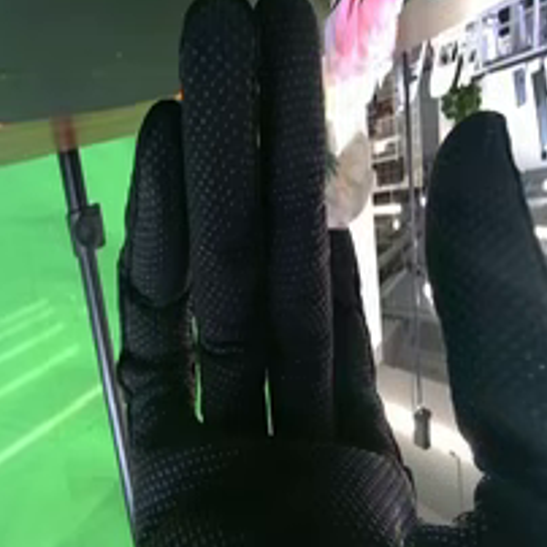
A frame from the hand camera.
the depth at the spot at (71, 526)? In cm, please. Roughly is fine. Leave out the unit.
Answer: 112
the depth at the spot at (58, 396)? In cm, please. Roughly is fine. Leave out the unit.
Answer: 106
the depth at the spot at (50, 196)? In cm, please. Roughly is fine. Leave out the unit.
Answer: 99
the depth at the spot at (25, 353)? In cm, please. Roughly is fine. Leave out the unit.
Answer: 99
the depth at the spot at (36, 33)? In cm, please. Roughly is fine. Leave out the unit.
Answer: 14
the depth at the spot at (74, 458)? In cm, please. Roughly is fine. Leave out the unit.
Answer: 111
